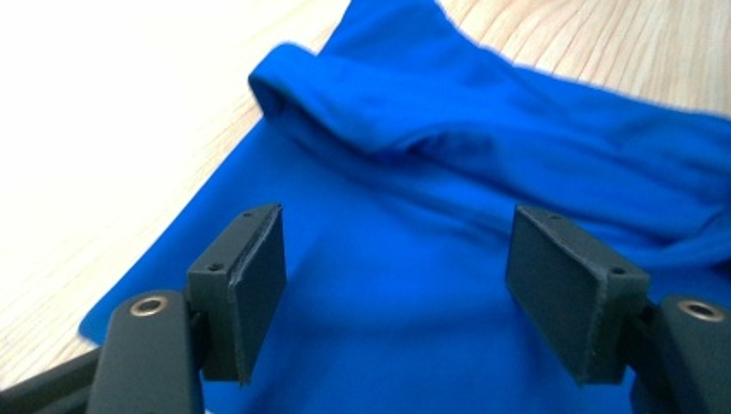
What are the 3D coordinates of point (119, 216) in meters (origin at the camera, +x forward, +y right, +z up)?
(0.131, -0.087, -0.003)

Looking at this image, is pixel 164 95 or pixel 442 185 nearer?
pixel 442 185

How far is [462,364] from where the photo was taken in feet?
0.329

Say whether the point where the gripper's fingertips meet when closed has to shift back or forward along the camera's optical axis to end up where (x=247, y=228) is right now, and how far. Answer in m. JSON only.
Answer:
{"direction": "back", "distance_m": 0.032}

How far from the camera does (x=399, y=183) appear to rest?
112mm

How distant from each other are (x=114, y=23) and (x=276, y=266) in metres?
0.179

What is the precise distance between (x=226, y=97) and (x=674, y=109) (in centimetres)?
17.5

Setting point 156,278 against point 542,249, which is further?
point 156,278

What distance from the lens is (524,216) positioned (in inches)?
3.41

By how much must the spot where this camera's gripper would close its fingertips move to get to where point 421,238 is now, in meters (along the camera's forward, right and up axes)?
(-0.007, 0.006, -0.002)

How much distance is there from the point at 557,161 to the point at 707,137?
0.069m

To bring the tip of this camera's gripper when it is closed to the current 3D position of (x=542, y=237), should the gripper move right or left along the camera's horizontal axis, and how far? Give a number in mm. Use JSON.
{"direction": "right", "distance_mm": 28}

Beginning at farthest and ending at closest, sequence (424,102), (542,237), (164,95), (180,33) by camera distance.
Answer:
(180,33)
(164,95)
(424,102)
(542,237)

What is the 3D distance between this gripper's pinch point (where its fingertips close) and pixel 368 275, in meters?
0.016

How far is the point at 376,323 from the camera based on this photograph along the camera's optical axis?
0.109 meters

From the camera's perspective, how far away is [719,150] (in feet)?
0.415

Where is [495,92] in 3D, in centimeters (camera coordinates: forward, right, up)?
(13.0, 4.5, 4.0)

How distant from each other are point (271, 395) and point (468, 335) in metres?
0.054

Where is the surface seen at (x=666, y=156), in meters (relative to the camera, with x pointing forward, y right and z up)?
(0.127, 0.103, 0.017)

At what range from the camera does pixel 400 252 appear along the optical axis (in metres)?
0.112

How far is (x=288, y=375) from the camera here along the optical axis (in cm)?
10.4

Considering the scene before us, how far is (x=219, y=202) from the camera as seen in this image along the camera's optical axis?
0.383ft

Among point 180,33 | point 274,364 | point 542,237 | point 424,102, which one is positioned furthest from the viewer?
point 180,33

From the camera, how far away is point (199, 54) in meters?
0.174

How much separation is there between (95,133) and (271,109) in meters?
0.081

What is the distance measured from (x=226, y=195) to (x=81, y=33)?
0.466 ft

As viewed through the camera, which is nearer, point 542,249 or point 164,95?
point 542,249
